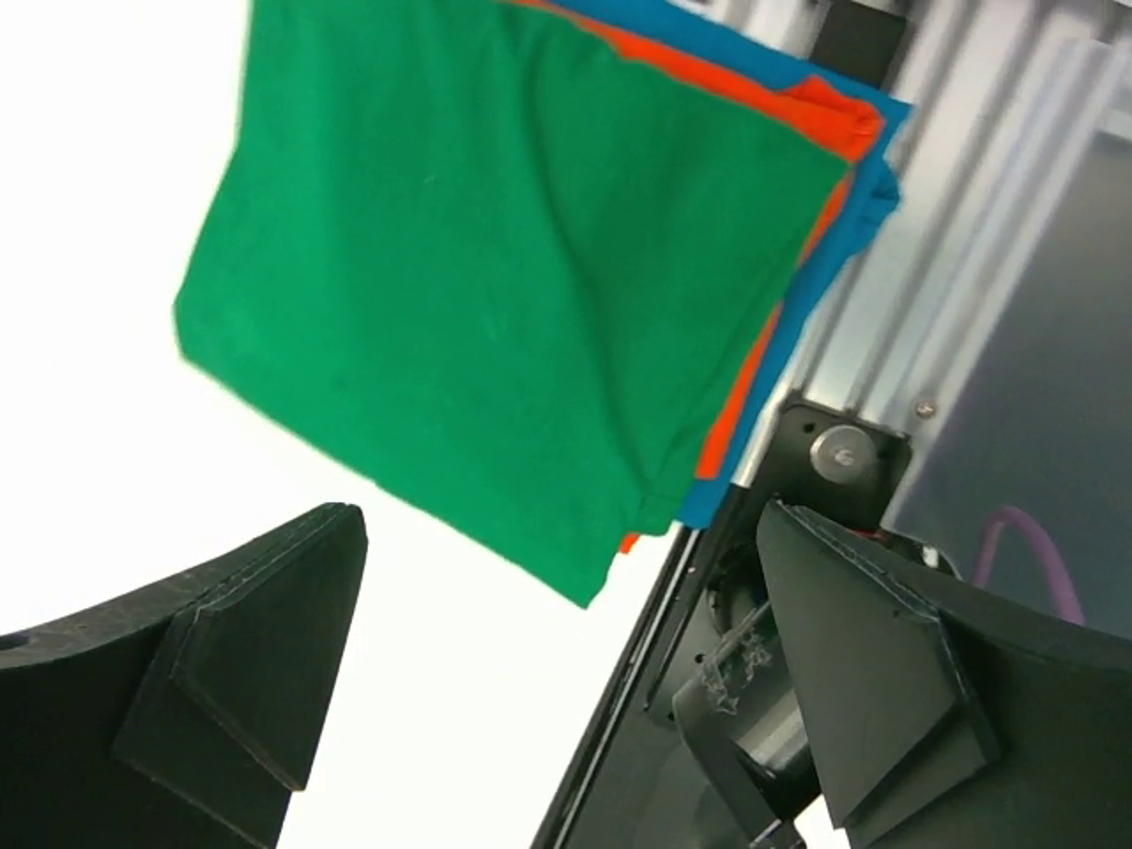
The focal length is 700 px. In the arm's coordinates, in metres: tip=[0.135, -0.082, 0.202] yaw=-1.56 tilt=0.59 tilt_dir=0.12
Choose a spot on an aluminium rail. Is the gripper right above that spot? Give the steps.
Aluminium rail: pixel (991, 107)
Spot straight below the gripper: (579, 368)
Gap right in the picture ≈ 0.181 m
Gap up in the picture ≈ 0.112 m
Picture right, in the arm's axes = (cos(yaw), sin(yaw)) = (cos(-1.56), sin(-1.56)) = (0.011, -1.000)
Picture up, in the arm's axes = (-sin(yaw), cos(yaw)) = (1.000, 0.011)
Move = gap right × picture right + gap up × picture up = 0.181 × (0.011, -1.000) + 0.112 × (1.000, 0.011) = (0.114, -0.180) m
New position = tip + move = (0.135, -0.082) + (0.114, -0.180) = (0.249, -0.262) m
Distance to move = √(0.114² + (-0.180)²) = 0.213 m
Lined up (within 0.02 m)? 0.213 ≥ 0.02, so no
